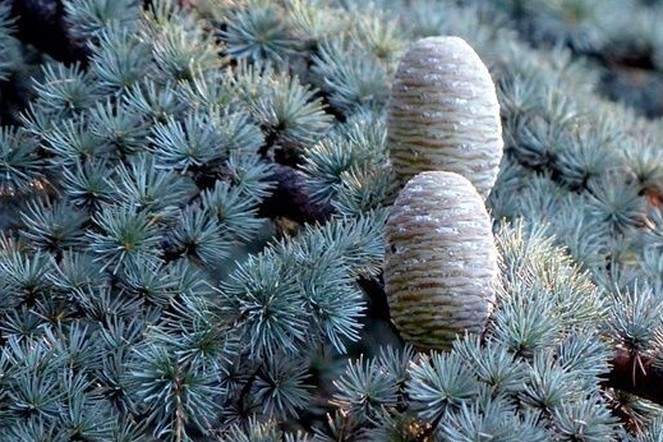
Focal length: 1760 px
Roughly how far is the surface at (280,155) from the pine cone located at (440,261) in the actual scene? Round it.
~15 cm
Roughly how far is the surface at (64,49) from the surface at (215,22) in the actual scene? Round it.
~9 cm
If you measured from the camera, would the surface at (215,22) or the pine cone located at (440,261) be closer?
The pine cone located at (440,261)
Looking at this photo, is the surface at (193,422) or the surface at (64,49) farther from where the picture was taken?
The surface at (64,49)
